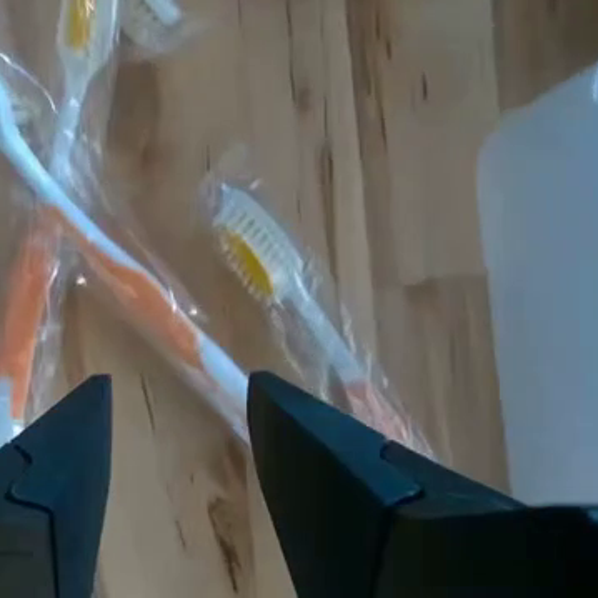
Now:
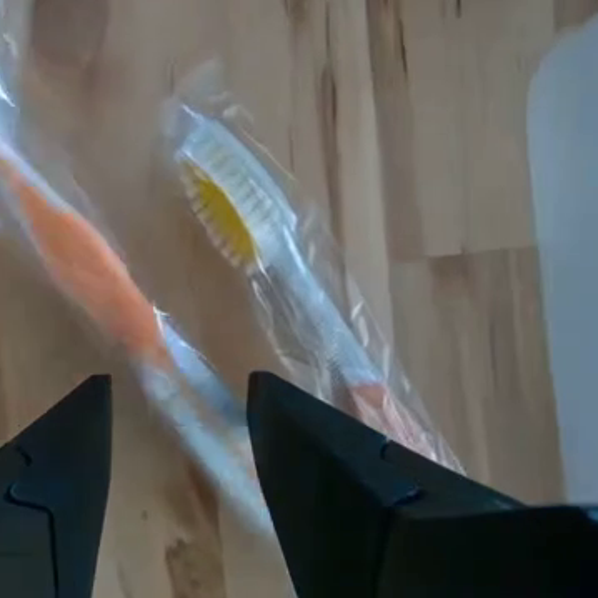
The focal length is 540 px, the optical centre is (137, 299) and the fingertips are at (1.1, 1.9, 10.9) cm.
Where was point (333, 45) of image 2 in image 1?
[330, 129]
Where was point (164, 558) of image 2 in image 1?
[206, 511]
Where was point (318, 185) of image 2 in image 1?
[319, 237]
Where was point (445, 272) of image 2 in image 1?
[416, 296]
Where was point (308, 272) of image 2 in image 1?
[312, 301]
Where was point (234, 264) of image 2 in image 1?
[257, 298]
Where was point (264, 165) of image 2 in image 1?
[279, 224]
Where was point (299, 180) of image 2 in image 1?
[304, 231]
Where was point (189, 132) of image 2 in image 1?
[224, 202]
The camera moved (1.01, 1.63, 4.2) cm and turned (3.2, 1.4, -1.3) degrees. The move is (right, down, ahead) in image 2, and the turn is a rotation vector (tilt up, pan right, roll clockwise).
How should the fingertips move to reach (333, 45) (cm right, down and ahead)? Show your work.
Same point in image 1: (330, 129)
Lens distortion: small
Corrected for the turn = (330, 129) rotated by (-3.2, -1.4, 1.3) degrees = (316, 167)
Parallax in y = 167 - 45 = 122 px
Pixels from centre = 167 - 299 = -132 px
Depth = (focal length × move down - pixels from centre × move ahead) / parallax = (540 × 1.63 - (-132) × 4.2) / 122 = (880.2 - (-554.4)) / 122 = 1434.6 / 122 = 11.8 cm
Right of the camera = (x - centre x) × depth / focal length = (333 - 137) × 11.8 / 540 = 4.3 cm
Down from the camera = (y - centre y) × depth / focal length = (45 - 299) × 11.8 / 540 = -5.6 cm
Offset = (right, down, depth) - fingertips = (4.3, -5.6, 11.8) - (1.1, 1.9, 10.9) = (3.2, -7.5, 0.9) cm
Between the fingers? no
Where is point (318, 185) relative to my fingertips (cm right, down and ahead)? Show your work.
Same point in image 1: (319, 237)
Lens distortion: small
Corrected for the turn = (319, 237) rotated by (-3.2, -1.4, 1.3) degrees = (305, 272)
Parallax in y = 272 - 185 = 87 px
Pixels from centre = 272 - 299 = -27 px
Depth = (focal length × move down - pixels from centre × move ahead) / parallax = (540 × 1.63 - (-27) × 4.2) / 87 = (880.2 - (-113.4)) / 87 = 993.6 / 87 = 11.4 cm
Right of the camera = (x - centre x) × depth / focal length = (318 - 137) × 11.4 / 540 = 3.8 cm
Down from the camera = (y - centre y) × depth / focal length = (185 - 299) × 11.4 / 540 = -2.4 cm
Offset = (right, down, depth) - fingertips = (3.8, -2.4, 11.4) - (1.1, 1.9, 10.9) = (2.7, -4.3, 0.5) cm
Between the fingers? no
